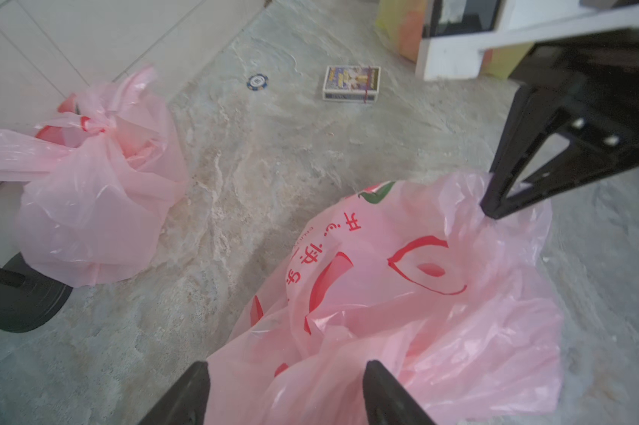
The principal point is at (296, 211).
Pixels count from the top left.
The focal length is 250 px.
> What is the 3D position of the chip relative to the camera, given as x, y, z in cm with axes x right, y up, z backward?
(-5.6, 24.2, -46.1)
